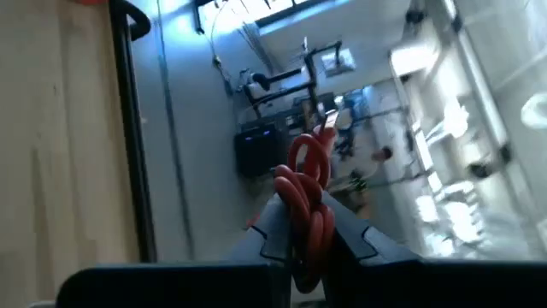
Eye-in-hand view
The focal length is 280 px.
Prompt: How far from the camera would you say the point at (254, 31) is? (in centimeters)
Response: It's about 431.8 cm away.

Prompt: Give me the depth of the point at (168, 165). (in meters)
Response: Close to 1.988 m.

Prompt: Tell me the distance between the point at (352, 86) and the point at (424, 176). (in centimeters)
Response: About 172.1 cm, straight-line.

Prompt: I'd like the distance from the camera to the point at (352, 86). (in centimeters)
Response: Around 437.5 cm.

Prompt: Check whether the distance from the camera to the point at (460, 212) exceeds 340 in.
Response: No.

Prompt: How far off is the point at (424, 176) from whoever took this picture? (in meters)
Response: 3.800 m or so.

